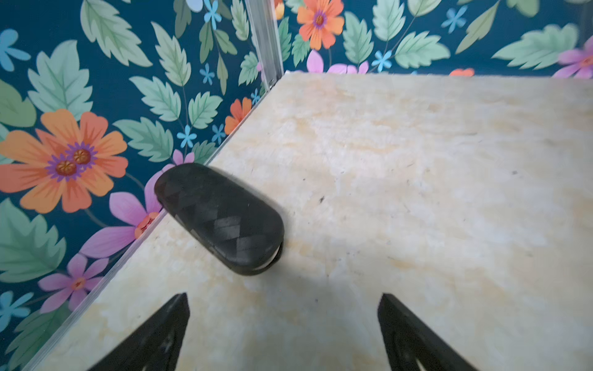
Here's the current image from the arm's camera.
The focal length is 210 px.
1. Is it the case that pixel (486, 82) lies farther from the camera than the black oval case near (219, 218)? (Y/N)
Y
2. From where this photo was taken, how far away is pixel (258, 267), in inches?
7 inches
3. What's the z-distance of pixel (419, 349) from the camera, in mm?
70 millimetres
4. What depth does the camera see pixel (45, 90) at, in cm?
19 centimetres
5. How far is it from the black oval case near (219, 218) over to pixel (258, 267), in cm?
5 centimetres
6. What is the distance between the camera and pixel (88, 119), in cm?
22 centimetres
